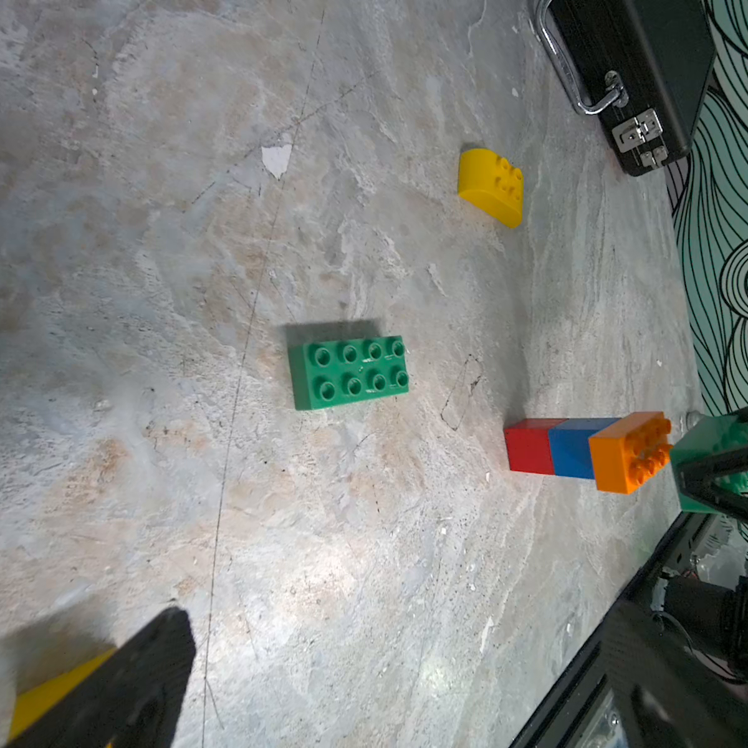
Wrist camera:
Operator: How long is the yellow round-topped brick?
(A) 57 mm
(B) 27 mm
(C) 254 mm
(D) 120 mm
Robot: A
